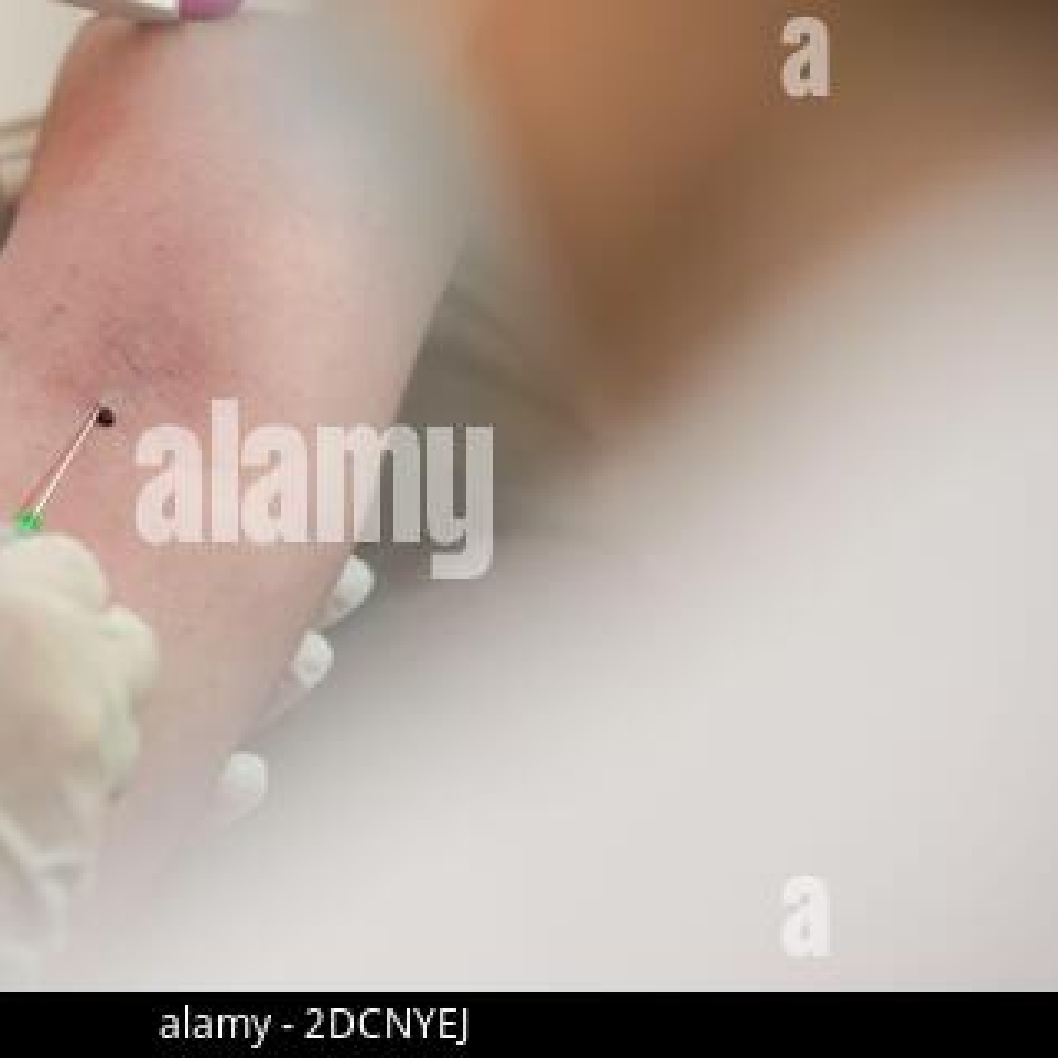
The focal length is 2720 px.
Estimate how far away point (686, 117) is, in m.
0.604
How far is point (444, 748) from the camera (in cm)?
61.1
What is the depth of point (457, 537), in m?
0.619
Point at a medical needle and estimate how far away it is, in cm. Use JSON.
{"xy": [61, 471], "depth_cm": 57.5}
